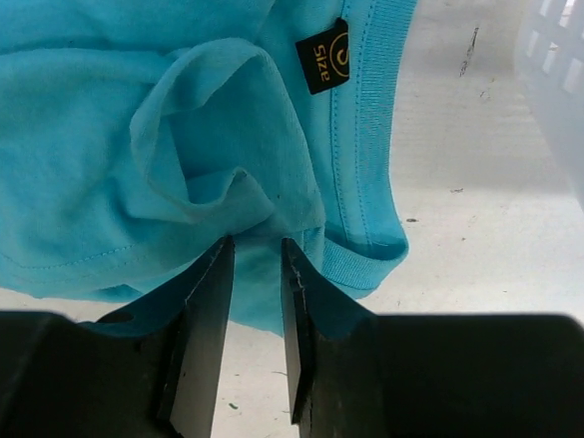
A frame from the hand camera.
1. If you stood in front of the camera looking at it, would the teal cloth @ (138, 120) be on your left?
no
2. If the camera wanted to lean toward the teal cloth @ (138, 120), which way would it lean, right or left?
left
